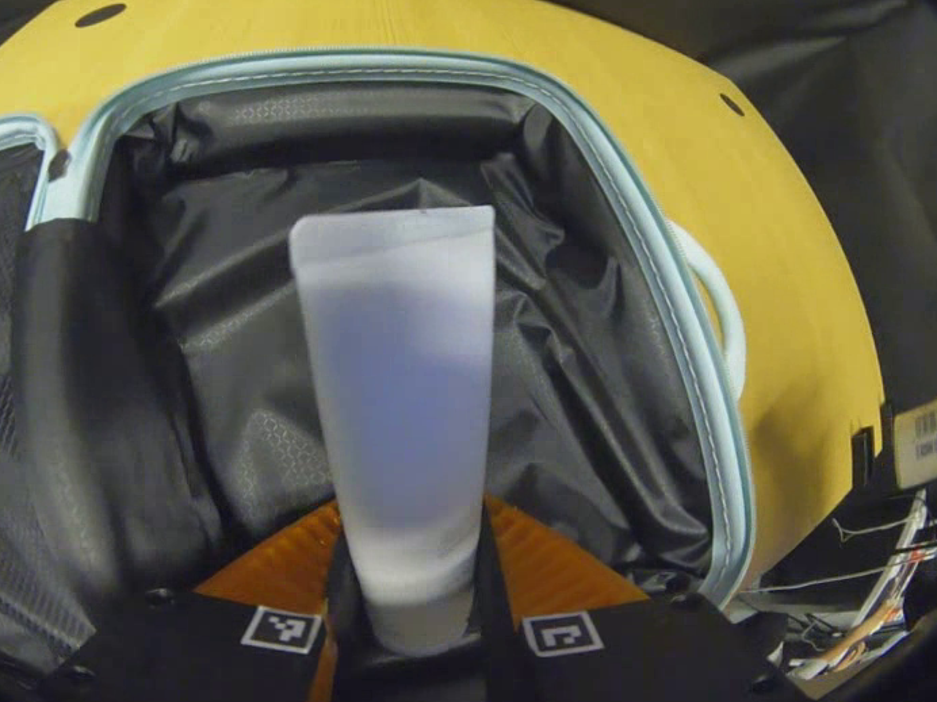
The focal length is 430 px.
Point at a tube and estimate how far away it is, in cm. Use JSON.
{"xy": [400, 402], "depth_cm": 8.7}
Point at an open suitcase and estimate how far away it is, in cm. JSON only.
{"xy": [237, 314], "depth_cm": 17.0}
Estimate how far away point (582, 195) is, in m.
0.183
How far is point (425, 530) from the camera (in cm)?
9.8
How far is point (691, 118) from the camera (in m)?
0.392
